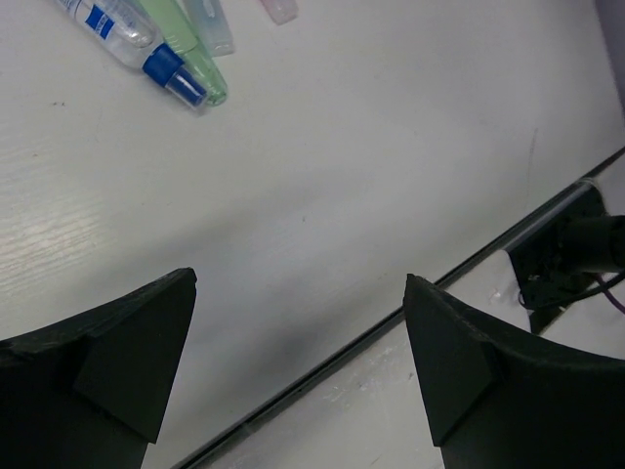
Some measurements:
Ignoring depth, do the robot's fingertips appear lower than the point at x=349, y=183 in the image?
Yes
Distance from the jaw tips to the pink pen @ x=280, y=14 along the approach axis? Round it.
24 cm
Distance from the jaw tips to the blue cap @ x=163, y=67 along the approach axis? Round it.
15 cm
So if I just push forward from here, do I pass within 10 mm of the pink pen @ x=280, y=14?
No
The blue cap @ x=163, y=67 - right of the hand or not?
No
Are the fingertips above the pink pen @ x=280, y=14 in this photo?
No
